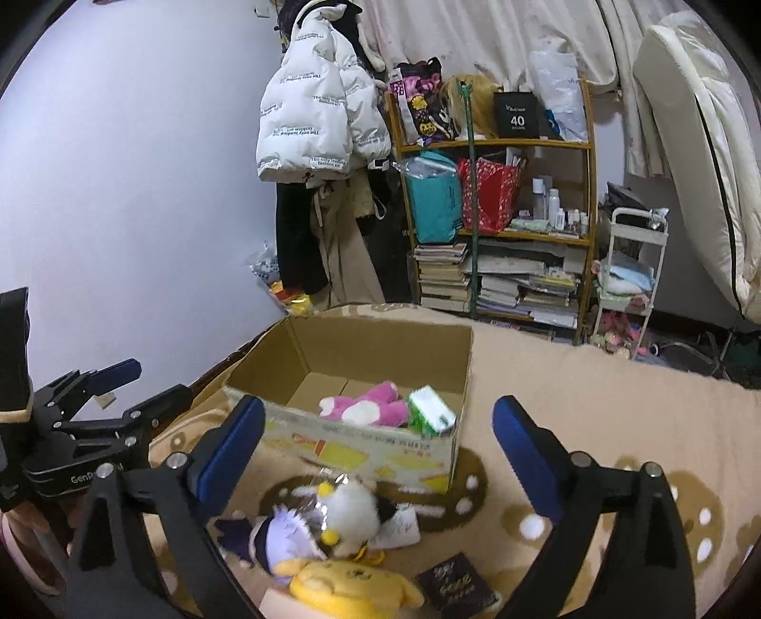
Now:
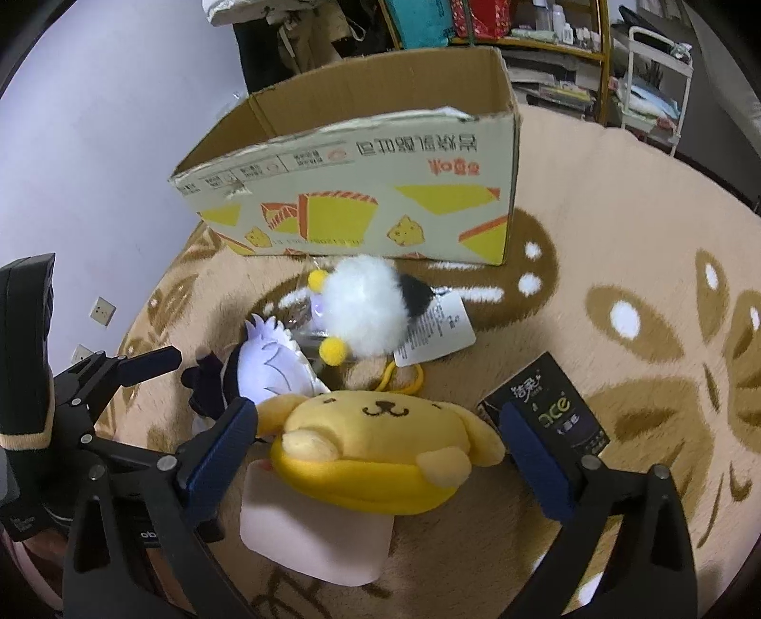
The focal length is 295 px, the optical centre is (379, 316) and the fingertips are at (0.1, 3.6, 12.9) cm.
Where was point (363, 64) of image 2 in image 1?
[374, 321]
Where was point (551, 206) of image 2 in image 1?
[495, 447]
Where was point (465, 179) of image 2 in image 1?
[422, 458]
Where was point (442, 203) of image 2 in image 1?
[409, 464]
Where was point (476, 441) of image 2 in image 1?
[407, 596]
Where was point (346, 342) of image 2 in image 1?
[338, 533]
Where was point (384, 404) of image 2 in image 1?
[358, 571]
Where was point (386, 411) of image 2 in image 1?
[359, 574]
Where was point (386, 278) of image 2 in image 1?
[368, 503]
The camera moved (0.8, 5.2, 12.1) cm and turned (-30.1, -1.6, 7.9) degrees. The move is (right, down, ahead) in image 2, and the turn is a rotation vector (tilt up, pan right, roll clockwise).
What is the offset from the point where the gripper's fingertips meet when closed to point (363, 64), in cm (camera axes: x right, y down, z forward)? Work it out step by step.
In image 1: (374, 321)
Lens distortion: too large to triangulate
Depth by eye ≈ 18.4 cm
Right of the camera ≈ -1.4 cm
Down from the camera ≈ -21.8 cm
From the fingertips = (right, down, depth) - fingertips = (-1.4, -21.8, 18.4) - (0.1, 3.6, 12.9) = (-1.5, -25.4, 5.5) cm
Would closing now pinch that exact spot? no
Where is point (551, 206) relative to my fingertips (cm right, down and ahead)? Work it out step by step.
In image 1: (495, 447)
Lens distortion: too large to triangulate
Depth by eye ≈ 20.0 cm
Right of the camera ≈ 14.3 cm
Down from the camera ≈ -9.0 cm
From the fingertips = (right, down, depth) - fingertips = (14.3, -9.0, 20.0) - (0.1, 3.6, 12.9) = (14.2, -12.6, 7.1) cm
Would closing now pinch that exact spot? no
